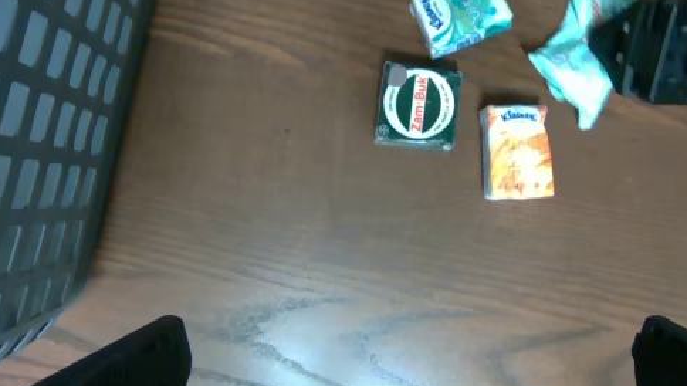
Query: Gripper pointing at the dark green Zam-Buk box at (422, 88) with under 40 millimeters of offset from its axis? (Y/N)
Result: Y.
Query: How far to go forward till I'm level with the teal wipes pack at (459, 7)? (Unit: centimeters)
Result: In the gripper's forward direction, the gap from the tips to the teal wipes pack at (459, 7) measures 31.0 centimeters.
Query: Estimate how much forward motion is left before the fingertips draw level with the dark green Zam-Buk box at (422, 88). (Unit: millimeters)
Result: Looking down the gripper's axis, the fingertips are behind the dark green Zam-Buk box at (422, 88) by 286 millimeters.
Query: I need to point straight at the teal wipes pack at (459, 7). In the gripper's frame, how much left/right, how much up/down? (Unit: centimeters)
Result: To center the teal wipes pack at (459, 7) on the tool axis, the gripper moves 4.0 centimeters to the right and 3.6 centimeters up.
